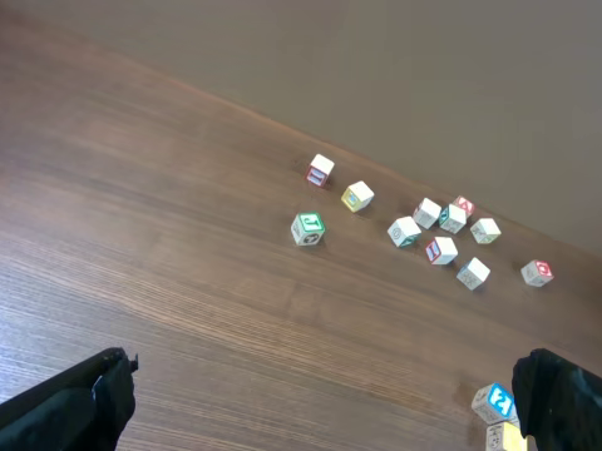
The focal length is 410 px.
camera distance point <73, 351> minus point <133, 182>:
-5 inches.
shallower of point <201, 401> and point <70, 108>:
Point <201, 401>.
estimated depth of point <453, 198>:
27 inches.
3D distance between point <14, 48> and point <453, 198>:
27 inches.
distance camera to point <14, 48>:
23 inches.
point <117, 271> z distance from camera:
17 inches.
